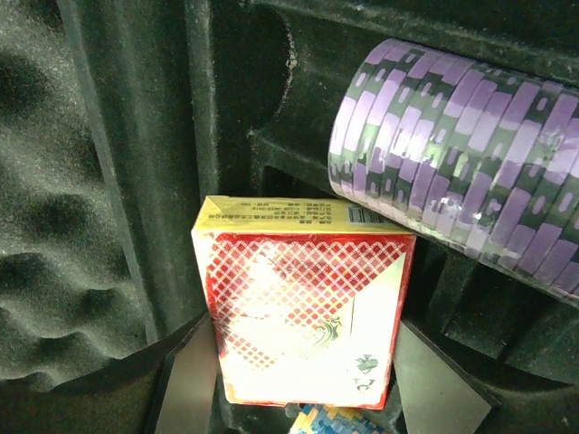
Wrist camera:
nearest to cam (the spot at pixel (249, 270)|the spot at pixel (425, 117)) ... spot at pixel (425, 117)
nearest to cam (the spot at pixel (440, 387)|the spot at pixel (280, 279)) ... spot at pixel (440, 387)
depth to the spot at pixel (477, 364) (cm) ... 8
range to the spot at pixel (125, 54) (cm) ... 10
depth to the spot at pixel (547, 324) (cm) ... 10
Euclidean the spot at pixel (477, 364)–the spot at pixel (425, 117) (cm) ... 5
